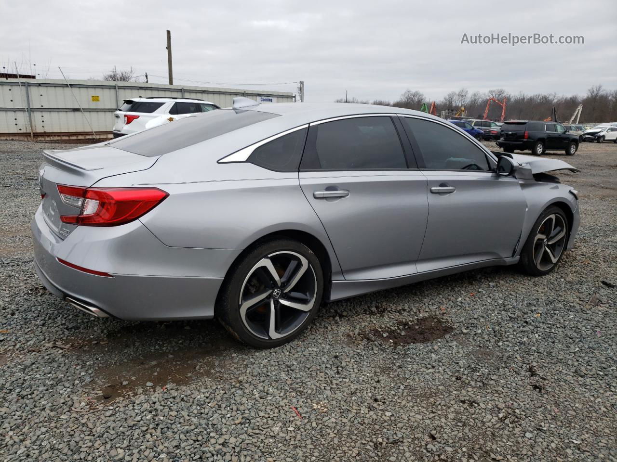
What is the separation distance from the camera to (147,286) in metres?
2.59

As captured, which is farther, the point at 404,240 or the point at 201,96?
the point at 201,96

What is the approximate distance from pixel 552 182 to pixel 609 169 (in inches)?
608

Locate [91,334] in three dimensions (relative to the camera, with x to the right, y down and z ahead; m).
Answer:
(-1.43, 0.68, 3.17)

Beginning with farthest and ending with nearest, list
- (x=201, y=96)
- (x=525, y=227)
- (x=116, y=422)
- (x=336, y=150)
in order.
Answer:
(x=201, y=96) → (x=525, y=227) → (x=336, y=150) → (x=116, y=422)

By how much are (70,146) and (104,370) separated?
17845mm

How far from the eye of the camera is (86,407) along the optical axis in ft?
8.00

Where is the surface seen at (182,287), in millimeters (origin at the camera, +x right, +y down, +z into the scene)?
(-702, 314, 2688)

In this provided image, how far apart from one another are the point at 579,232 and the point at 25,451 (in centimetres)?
697

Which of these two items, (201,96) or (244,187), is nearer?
(244,187)

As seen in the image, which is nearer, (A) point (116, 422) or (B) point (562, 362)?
(A) point (116, 422)

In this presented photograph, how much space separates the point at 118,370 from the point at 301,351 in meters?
1.11

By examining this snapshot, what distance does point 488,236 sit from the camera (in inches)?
163

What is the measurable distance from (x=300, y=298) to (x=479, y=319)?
1.50 m

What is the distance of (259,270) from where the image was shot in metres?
2.95

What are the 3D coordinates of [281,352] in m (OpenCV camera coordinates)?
(-0.18, 0.78, 3.11)

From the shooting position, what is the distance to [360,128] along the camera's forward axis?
354 centimetres

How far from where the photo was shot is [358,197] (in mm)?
3303

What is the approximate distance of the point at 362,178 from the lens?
3.36m

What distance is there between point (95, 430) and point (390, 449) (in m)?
1.40

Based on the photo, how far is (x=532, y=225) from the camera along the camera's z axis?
448cm

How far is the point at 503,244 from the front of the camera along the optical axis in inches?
170

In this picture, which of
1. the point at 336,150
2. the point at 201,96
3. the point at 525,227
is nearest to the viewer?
the point at 336,150
